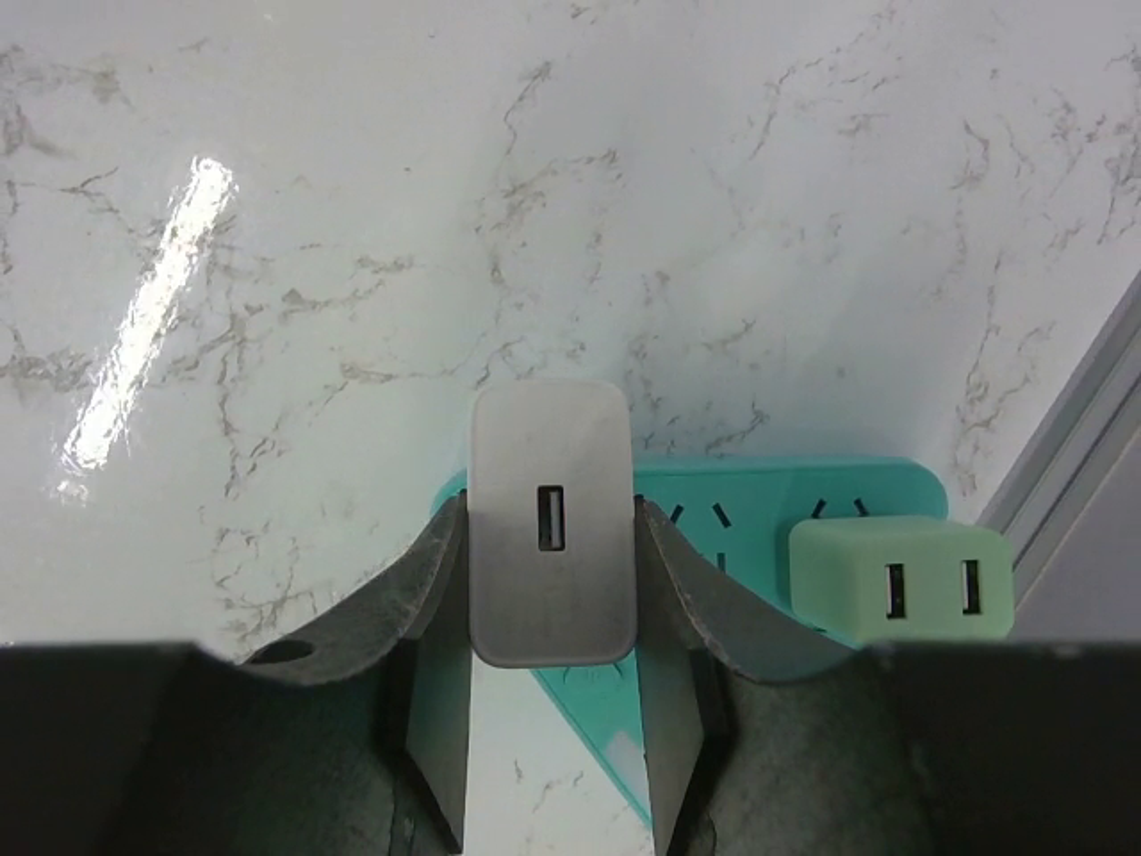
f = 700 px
Is the white USB charger plug located at (549, 544) more than 20 millimetres wide, edge to edge? Yes
Give me the longest visible dimension of the white USB charger plug located at (549, 544). Give it in millimeters. Tell me briefly. 56 millimetres.
Which has the larger depth value, the white USB charger plug located at (549, 544) or the pale green plug located at (901, 578)? Tell me briefly. My answer is the pale green plug.
Taking depth into account, what's the distance between the metal frame rail located at (1070, 464) and the teal power strip located at (785, 509), in millimeters? Tell me briefly. It comes to 119 millimetres.
Compare the depth of the teal power strip and the metal frame rail; which is closer to the camera? Tell me briefly. It's the teal power strip.
